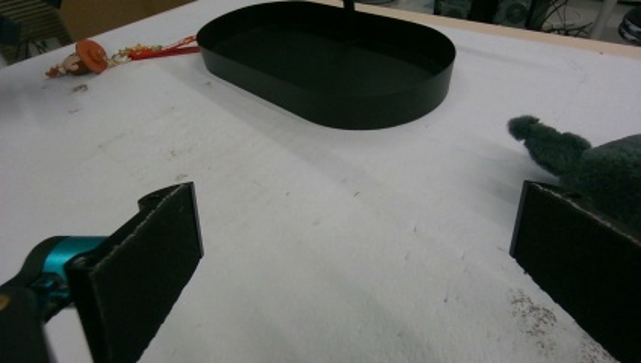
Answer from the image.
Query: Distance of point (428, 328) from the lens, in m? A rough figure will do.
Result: 0.14 m.
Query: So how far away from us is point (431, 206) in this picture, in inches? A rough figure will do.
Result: 8 in.
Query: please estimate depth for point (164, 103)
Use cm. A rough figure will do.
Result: 32 cm.
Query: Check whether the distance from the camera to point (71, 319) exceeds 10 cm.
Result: Yep.
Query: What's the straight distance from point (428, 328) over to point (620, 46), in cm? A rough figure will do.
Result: 40 cm.
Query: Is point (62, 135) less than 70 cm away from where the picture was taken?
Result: Yep.
